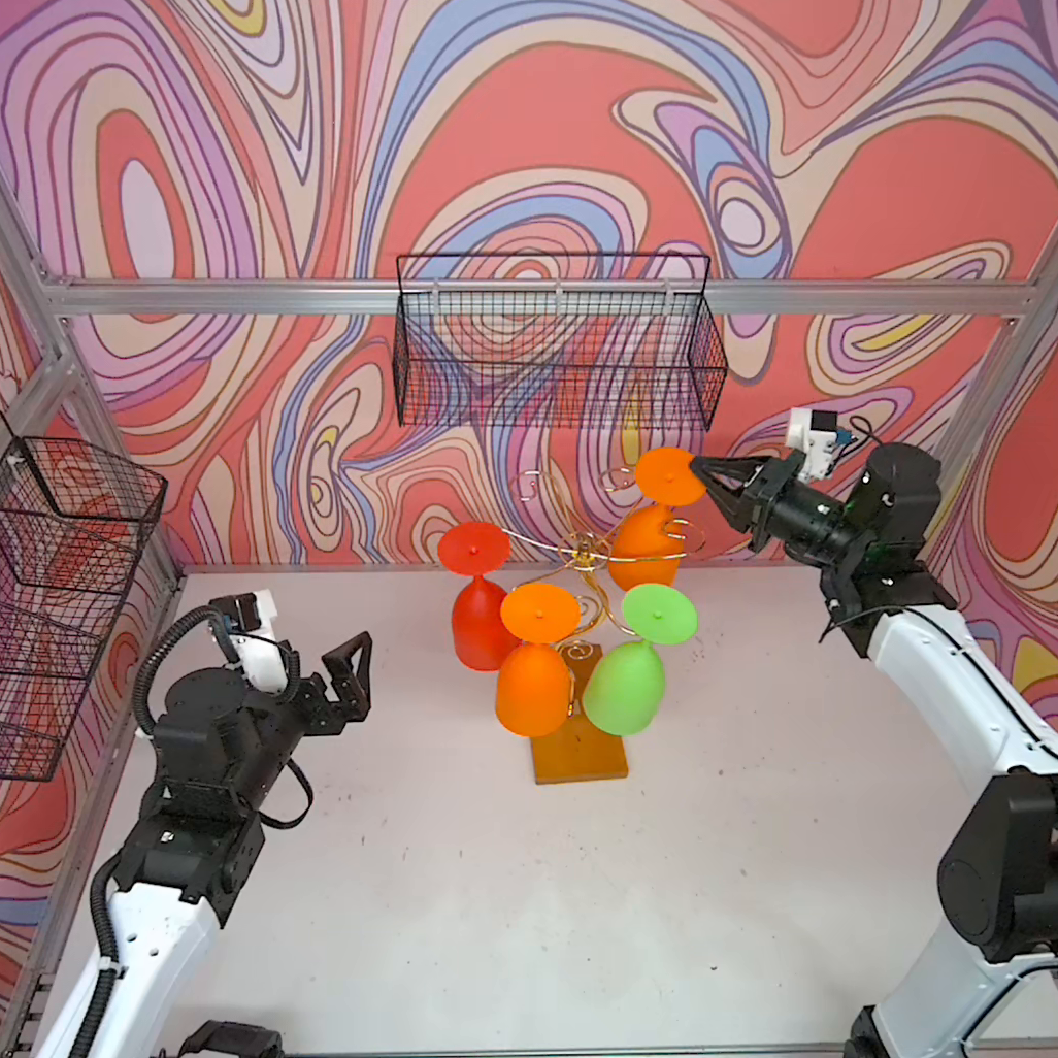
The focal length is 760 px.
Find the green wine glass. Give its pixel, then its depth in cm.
(623, 686), 80.0 cm
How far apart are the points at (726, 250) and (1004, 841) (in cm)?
75.2
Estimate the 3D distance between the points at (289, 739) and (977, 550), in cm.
98.0
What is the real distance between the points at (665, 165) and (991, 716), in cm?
69.2
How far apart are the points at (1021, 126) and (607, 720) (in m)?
0.79
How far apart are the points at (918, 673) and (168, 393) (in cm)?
96.7
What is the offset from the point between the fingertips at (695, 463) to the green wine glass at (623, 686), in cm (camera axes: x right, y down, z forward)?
-7.2, 23.2, 1.5
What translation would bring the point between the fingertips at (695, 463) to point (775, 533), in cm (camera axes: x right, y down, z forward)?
6.6, 8.0, -4.9
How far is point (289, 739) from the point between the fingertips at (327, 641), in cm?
13.4
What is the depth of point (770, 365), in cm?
103.5
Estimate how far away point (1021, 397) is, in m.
0.99
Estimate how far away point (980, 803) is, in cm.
49.9
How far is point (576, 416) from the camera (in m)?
1.10
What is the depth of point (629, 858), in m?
0.92
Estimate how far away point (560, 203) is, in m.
0.88
